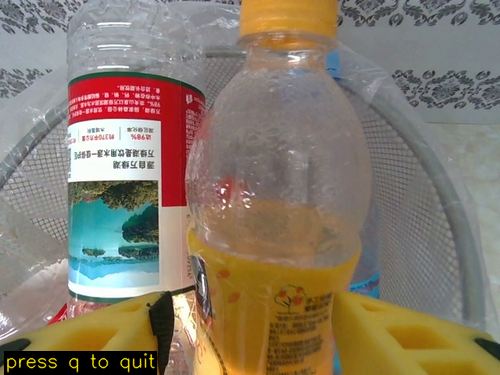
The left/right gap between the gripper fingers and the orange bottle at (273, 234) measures 0.007 meters right.
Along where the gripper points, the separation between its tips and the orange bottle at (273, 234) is 0.014 meters.
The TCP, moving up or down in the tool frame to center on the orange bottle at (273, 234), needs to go 0.017 meters up.
